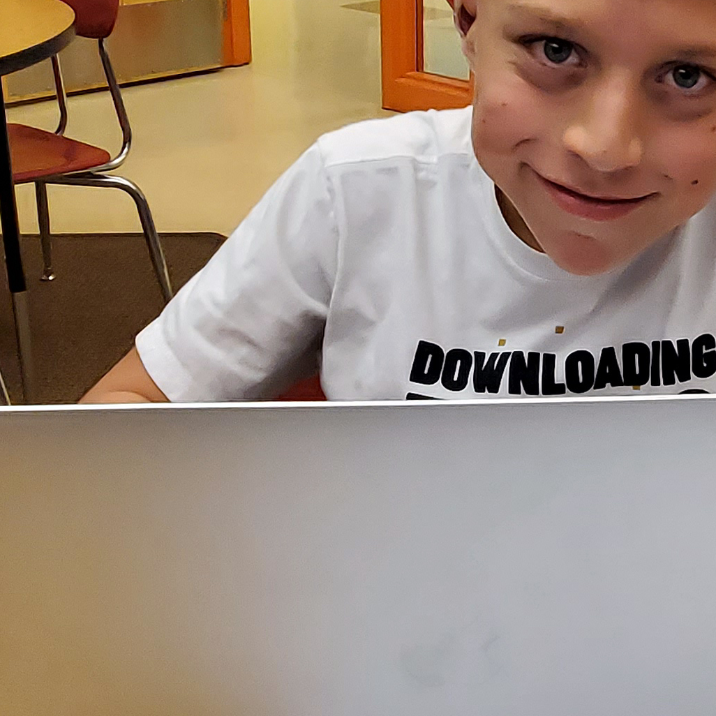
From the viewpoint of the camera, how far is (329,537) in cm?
43

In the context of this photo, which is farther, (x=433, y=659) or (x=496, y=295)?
(x=496, y=295)

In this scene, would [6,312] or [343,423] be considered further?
[6,312]

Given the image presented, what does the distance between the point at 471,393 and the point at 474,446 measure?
44 cm

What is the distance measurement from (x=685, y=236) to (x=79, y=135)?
11.0ft

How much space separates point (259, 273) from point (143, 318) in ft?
6.16

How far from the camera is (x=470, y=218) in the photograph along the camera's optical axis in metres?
0.84

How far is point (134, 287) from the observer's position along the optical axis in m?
2.85

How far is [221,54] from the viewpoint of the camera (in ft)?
15.7

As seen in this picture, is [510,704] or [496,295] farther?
[496,295]

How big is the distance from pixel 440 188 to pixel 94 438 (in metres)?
0.48

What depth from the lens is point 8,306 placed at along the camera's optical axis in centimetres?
279

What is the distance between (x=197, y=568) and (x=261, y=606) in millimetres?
28

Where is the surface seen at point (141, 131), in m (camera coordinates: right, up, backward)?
(-0.70, 0.74, -4.02)

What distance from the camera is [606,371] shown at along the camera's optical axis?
32.7 inches

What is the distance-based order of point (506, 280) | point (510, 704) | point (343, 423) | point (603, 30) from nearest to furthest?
point (343, 423) < point (510, 704) < point (603, 30) < point (506, 280)

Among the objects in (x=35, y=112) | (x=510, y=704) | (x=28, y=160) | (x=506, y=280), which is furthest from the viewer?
(x=35, y=112)

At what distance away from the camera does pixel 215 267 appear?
0.87 m

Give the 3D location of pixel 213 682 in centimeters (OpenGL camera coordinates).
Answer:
(-5, -12, -47)

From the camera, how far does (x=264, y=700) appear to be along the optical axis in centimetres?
48

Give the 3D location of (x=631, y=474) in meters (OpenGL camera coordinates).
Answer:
(0.09, -0.04, -0.41)

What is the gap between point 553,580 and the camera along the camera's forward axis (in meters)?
0.43

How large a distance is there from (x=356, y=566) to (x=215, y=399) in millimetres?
467
